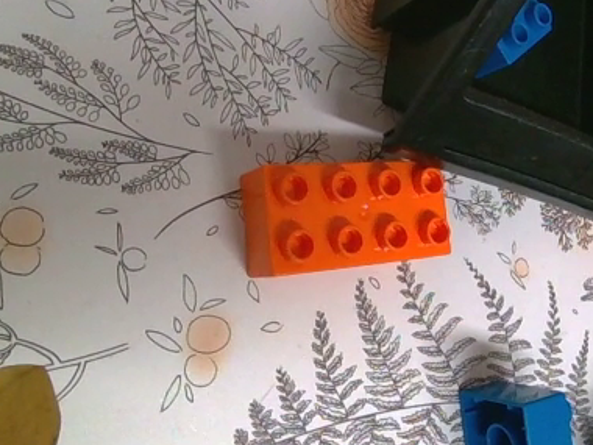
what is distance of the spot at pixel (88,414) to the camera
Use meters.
about 0.166 meters
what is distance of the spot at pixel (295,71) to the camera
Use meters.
about 0.201 meters
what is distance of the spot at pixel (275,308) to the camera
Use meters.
about 0.190 meters
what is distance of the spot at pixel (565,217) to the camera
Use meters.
about 0.248 meters
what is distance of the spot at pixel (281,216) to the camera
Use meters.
about 0.173 meters
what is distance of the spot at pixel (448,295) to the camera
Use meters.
about 0.218 meters
